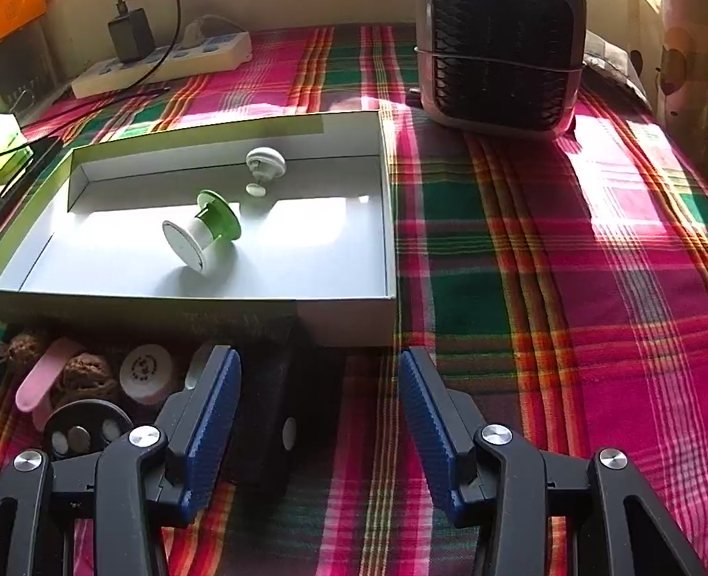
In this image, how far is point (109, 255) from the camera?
225 mm

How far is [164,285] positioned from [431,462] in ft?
0.581

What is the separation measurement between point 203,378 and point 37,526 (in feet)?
0.192

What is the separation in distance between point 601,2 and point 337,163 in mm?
503

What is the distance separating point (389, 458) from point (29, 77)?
708 mm

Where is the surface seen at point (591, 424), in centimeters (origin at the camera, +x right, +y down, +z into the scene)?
(10.3, 6.1, 15.0)

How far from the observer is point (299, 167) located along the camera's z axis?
0.266 metres

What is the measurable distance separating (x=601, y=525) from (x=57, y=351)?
0.218 meters

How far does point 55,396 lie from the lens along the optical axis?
15.0 cm

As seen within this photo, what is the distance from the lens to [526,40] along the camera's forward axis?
0.210m

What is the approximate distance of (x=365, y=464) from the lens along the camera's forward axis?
150 mm

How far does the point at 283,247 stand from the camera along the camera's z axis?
0.221 metres

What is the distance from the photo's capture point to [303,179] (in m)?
0.256

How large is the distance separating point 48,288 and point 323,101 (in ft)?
0.873

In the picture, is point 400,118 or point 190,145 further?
point 400,118

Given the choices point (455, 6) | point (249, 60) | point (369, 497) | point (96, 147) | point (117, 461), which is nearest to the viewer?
point (117, 461)

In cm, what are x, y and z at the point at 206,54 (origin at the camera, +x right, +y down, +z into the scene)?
(-16.5, -26.4, 39.0)

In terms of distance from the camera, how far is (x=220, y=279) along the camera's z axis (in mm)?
210

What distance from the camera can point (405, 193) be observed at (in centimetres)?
24.6

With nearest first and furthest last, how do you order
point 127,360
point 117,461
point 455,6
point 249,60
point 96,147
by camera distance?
1. point 117,461
2. point 127,360
3. point 455,6
4. point 96,147
5. point 249,60

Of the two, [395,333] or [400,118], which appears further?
[400,118]

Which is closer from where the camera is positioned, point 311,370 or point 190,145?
point 311,370

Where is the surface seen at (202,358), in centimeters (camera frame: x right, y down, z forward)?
(-6.2, 3.0, 15.9)
